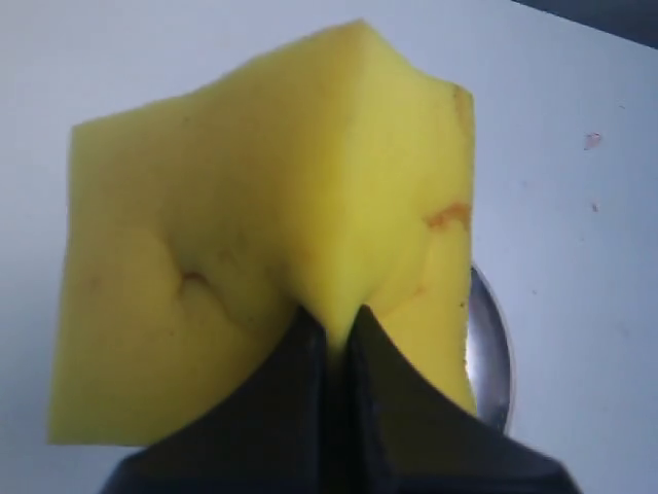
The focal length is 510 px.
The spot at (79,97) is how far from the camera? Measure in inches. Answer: 17.9
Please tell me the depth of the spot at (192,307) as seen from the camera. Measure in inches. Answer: 5.5
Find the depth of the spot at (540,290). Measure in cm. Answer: 42.5
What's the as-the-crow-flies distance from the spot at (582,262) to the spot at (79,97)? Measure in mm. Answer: 462
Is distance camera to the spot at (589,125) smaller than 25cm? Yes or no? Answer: No
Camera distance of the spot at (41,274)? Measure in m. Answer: 0.397
